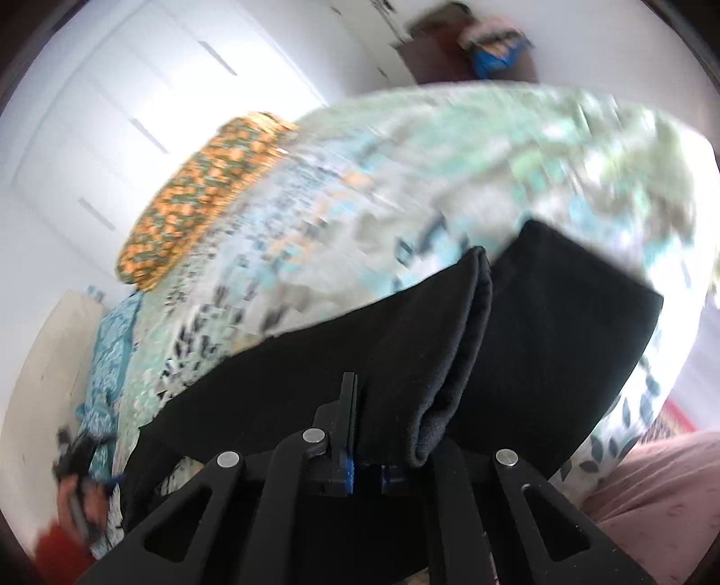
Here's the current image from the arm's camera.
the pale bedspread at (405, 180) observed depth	34.9 centimeters
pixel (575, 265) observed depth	15.0 centimeters
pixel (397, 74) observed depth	208.0 centimeters
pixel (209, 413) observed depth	28.0 centimeters
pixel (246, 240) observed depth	56.5 centimeters
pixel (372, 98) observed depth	70.5 centimeters
